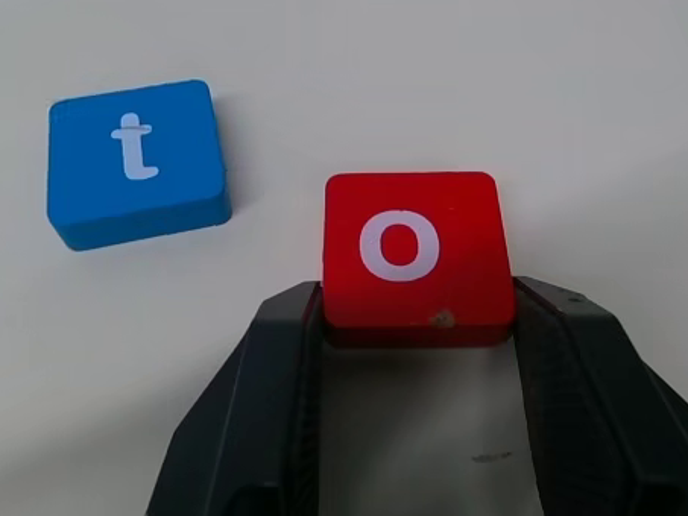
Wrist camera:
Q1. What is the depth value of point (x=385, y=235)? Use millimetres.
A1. 97 mm

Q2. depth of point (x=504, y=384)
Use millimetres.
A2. 106 mm

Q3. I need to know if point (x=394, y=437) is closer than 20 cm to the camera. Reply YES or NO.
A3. YES

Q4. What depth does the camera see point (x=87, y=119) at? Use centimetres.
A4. 11.6 cm

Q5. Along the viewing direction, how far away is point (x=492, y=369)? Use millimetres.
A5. 108 mm

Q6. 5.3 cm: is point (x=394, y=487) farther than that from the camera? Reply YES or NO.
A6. YES

